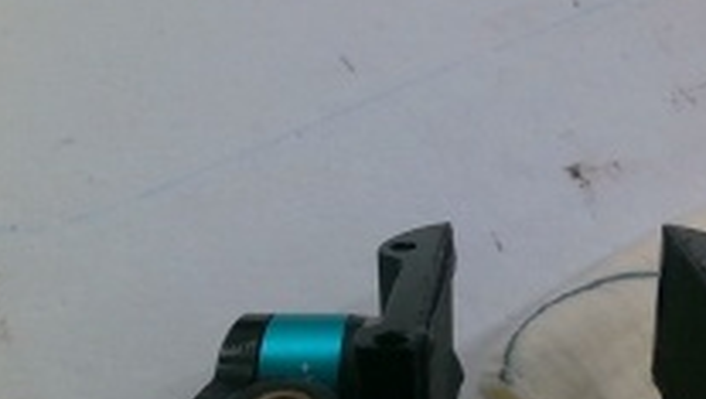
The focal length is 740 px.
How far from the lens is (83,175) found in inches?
5.90

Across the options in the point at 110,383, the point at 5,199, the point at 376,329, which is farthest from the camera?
the point at 5,199

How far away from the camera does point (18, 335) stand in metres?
0.13

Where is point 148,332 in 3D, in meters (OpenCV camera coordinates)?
(-0.033, 0.022, 0.130)

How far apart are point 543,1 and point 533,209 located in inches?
2.69

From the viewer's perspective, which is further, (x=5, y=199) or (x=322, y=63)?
(x=322, y=63)

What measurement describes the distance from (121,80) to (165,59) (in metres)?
0.01

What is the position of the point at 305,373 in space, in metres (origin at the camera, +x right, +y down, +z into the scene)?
(-0.005, 0.019, 0.080)

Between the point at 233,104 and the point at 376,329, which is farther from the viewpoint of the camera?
the point at 233,104

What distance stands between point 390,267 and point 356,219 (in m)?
0.05

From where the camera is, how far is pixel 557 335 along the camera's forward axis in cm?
10.7

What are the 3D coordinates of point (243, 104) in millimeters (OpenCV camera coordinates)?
(-22, -20, 163)

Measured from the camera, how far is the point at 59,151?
0.503 ft

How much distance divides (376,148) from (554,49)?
0.06 metres

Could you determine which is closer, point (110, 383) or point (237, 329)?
point (237, 329)

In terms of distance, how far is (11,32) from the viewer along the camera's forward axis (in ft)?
0.57

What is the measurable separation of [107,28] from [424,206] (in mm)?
81

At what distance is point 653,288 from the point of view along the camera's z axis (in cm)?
12.0

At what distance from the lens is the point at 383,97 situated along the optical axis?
16.6cm

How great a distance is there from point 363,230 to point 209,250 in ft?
0.09

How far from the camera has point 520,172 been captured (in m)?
0.15

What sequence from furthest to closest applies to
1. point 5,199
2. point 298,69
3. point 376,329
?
point 298,69
point 5,199
point 376,329

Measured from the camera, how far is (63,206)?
0.478ft
